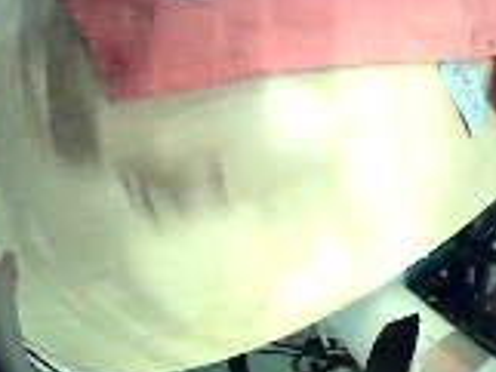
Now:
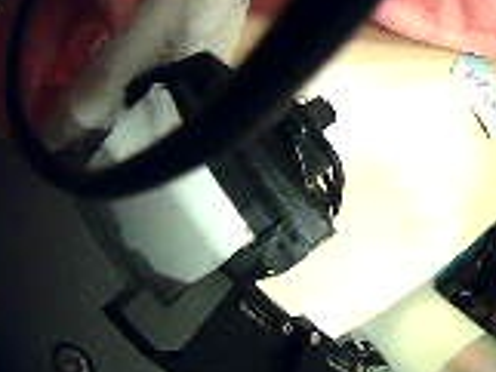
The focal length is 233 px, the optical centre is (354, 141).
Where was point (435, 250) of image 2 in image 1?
[409, 242]
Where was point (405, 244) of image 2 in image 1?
[379, 231]
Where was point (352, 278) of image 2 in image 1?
[324, 262]
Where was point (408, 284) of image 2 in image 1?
[379, 276]
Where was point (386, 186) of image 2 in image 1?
[365, 165]
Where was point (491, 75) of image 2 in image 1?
[472, 73]
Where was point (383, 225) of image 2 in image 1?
[359, 208]
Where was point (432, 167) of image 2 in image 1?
[411, 154]
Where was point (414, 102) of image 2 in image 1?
[399, 85]
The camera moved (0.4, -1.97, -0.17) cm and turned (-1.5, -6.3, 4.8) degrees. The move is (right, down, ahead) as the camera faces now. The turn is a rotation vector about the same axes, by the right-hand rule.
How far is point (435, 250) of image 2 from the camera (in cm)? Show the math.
Same point in image 1: (409, 242)
Lens distortion: too large to triangulate
Estimated depth: about 20.5 cm
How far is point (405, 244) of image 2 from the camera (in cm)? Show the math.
Same point in image 1: (379, 231)
Lens distortion: too large to triangulate
Estimated depth: about 18.0 cm
